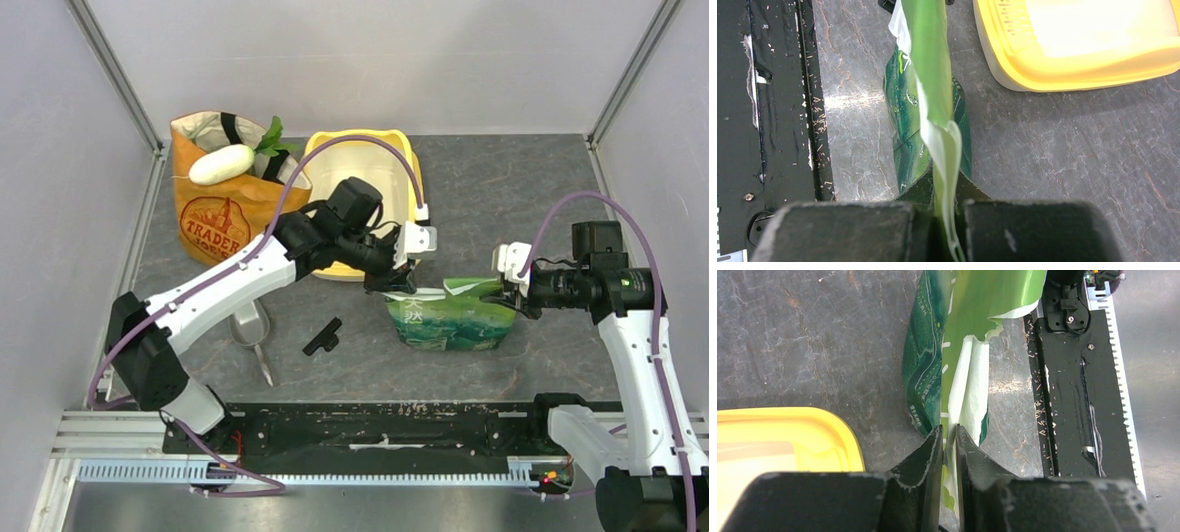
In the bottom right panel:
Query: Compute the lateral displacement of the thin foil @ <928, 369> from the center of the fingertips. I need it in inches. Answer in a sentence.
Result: The side offset from the fingertips to the thin foil @ <928, 369> works out to 0.9 inches to the left.
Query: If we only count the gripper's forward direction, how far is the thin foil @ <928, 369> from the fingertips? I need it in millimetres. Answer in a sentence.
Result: The thin foil @ <928, 369> lies ahead of the gripper tips, along the gripper axis, by 92 millimetres.
